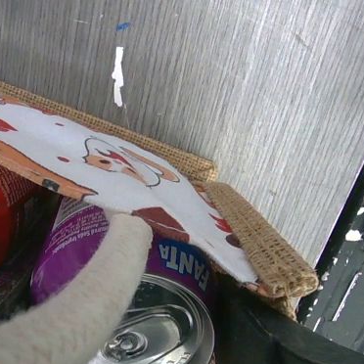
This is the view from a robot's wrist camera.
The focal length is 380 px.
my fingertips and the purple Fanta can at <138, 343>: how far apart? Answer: 1.4 inches
